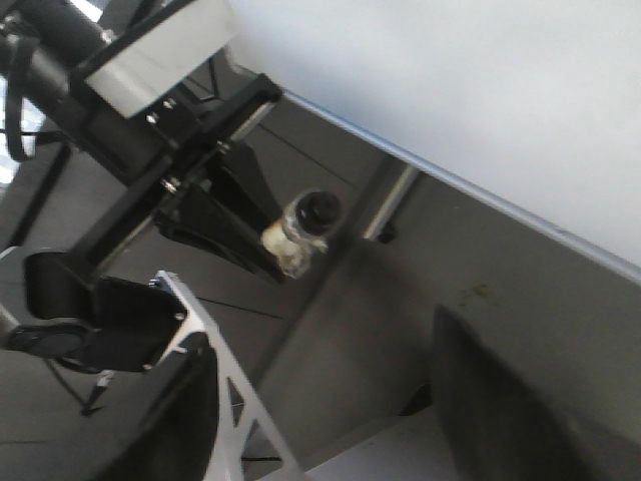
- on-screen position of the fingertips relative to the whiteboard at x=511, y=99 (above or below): Below.
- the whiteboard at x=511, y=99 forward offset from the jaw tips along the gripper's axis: 29.0cm.
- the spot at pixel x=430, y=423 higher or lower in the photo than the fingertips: Lower.
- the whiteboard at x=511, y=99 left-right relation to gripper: Right.
